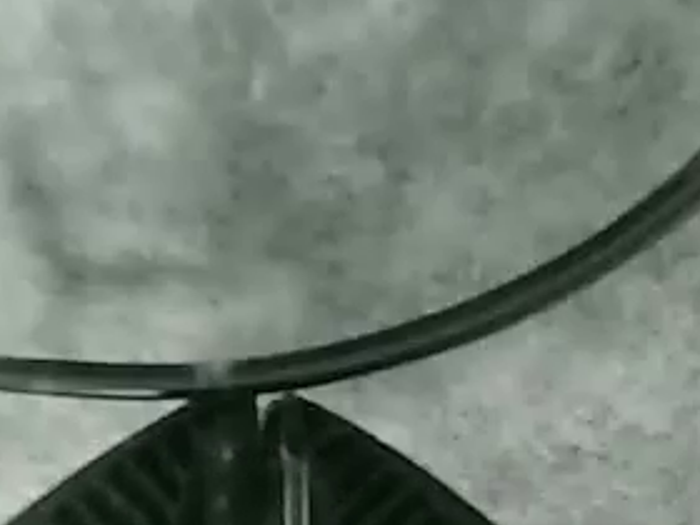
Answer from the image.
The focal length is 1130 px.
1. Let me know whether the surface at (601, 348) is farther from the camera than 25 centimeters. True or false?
false
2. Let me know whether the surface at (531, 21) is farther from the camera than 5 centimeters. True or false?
true
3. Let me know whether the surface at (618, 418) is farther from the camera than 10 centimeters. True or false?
true
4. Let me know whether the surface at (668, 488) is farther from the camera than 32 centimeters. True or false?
false
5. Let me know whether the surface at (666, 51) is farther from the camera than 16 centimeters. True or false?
false
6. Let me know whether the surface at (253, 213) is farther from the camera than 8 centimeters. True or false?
true
